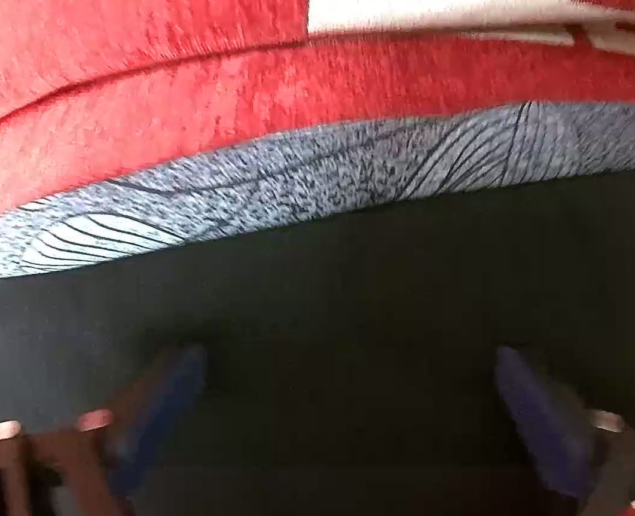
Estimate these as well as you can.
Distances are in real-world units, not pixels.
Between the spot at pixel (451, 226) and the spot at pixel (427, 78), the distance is 77 mm.
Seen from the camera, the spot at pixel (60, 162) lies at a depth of 163 mm.
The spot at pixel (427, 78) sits 150 mm from the camera.
